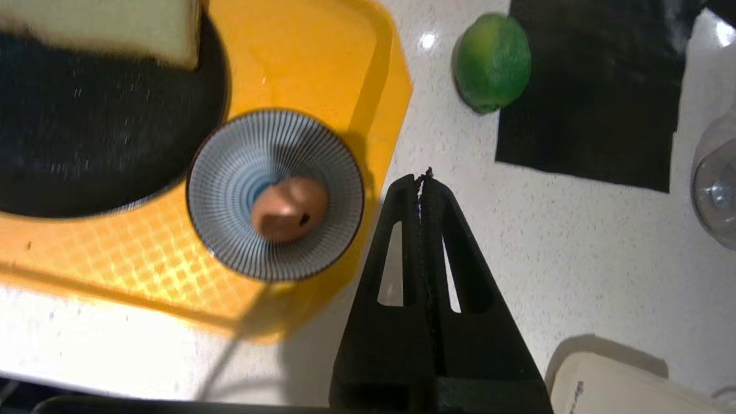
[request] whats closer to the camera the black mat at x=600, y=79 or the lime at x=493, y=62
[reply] The lime
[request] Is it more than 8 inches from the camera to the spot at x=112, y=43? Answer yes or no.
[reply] Yes
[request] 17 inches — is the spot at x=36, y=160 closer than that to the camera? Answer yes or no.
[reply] Yes
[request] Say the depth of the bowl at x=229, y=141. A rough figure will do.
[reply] 11 inches
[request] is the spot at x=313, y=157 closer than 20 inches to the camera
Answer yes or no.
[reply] Yes
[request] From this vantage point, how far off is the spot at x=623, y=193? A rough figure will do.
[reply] 17 inches
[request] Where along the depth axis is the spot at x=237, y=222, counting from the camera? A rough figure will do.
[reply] 12 inches
